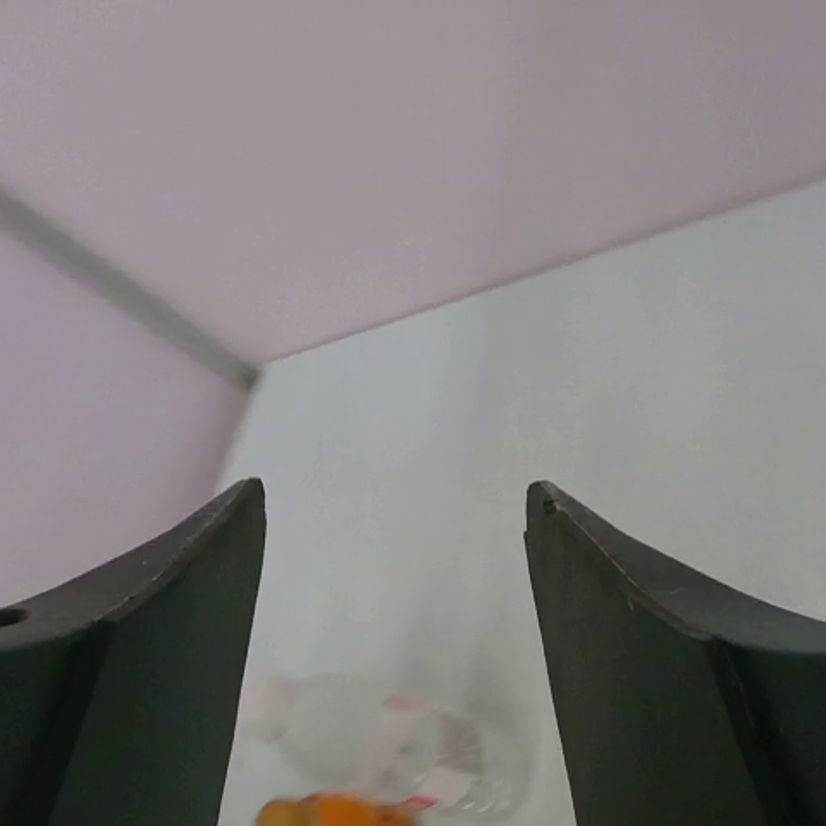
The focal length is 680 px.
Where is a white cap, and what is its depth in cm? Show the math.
Location: (267, 697)
Opposite edges: (261, 738), (270, 677)
Span in pixels = √((270 − 261)² + (738 − 677)²) = 62 px
Real span ≈ 3.2 cm
Depth = focal length × real span / span in pixels = 680 × 3.2 / 62 = 35.1 cm
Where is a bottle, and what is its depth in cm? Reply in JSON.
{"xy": [401, 749], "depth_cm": 38.3}
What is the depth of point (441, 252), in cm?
75.4
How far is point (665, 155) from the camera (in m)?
0.591
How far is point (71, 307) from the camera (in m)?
0.861
